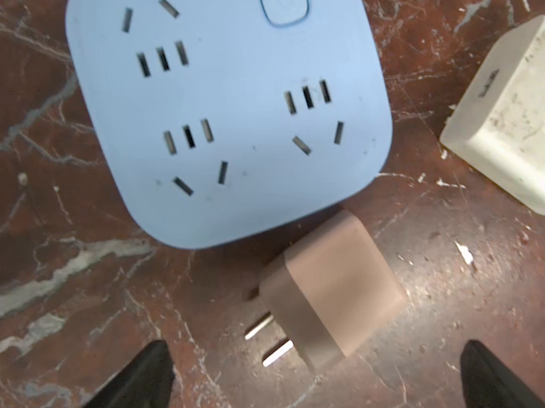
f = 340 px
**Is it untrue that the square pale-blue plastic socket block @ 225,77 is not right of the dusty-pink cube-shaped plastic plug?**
no

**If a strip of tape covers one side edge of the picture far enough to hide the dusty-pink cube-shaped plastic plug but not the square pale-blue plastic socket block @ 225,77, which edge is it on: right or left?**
right

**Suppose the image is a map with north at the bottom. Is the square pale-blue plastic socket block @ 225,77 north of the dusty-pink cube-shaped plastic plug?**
no

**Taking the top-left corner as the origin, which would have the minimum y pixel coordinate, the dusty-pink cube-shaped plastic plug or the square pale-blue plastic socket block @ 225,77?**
the square pale-blue plastic socket block

